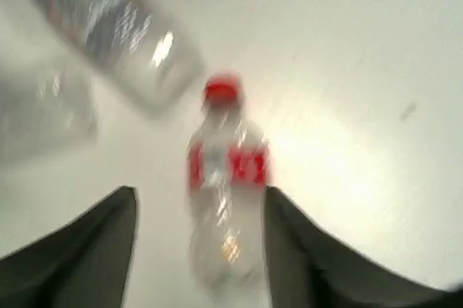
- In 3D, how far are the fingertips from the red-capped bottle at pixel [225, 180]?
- The red-capped bottle at pixel [225, 180] is located 17.6 centimetres from the end effector's fingertips.
